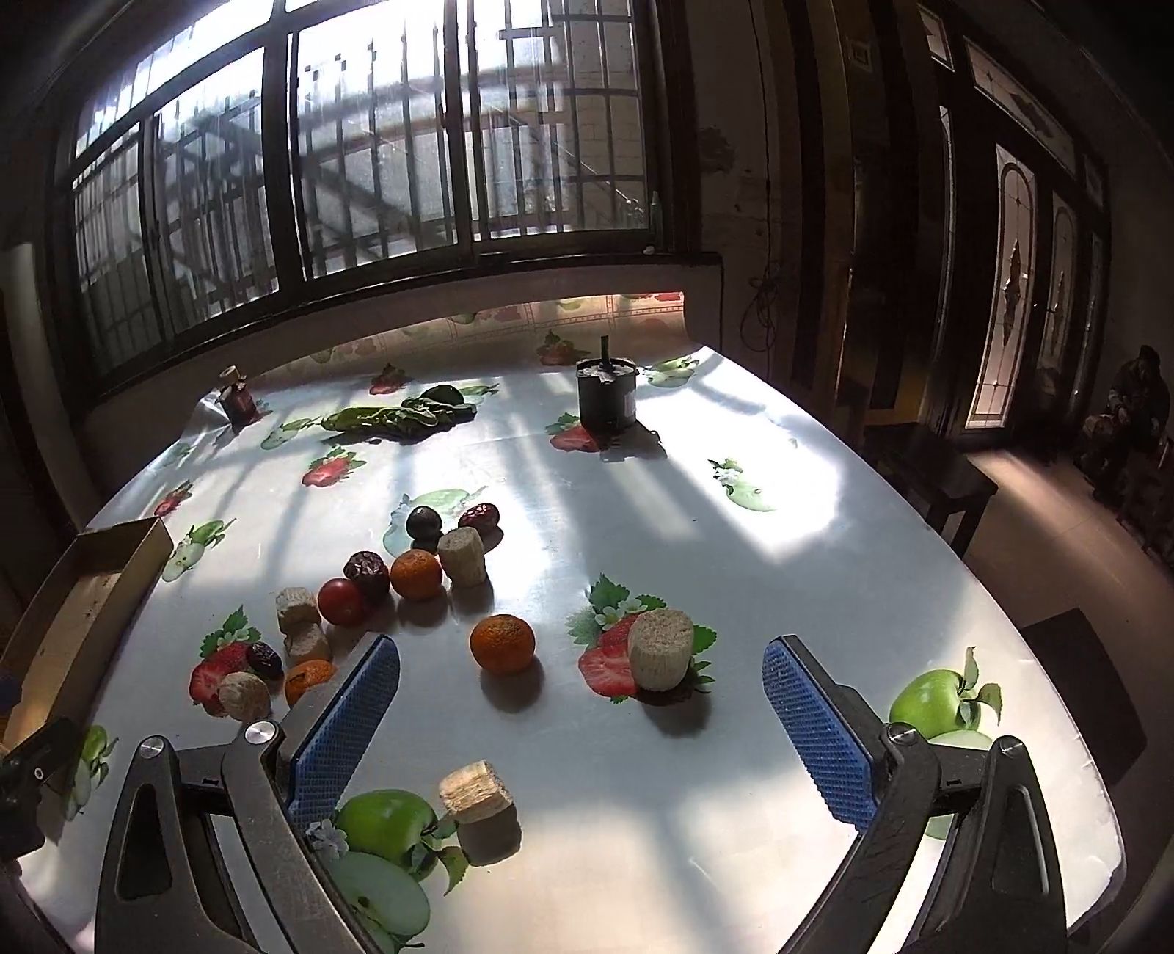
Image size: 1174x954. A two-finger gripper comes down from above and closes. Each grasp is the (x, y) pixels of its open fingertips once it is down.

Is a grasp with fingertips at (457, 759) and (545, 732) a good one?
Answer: No

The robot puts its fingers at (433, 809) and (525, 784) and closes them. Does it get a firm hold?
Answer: Yes

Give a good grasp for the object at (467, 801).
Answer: [[429, 818], [528, 778]]

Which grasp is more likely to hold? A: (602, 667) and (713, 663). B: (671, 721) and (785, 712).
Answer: A

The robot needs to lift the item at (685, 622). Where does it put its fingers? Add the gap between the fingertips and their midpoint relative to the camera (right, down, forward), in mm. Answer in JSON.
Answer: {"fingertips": [[608, 663], [708, 660]], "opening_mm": 50, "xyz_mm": [39, 77, 211]}

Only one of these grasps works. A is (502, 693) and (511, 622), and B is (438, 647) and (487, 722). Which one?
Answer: A

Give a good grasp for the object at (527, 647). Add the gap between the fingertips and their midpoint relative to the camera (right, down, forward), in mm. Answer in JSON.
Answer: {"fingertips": [[445, 659], [572, 650]], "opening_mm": 67, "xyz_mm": [-38, 77, 222]}

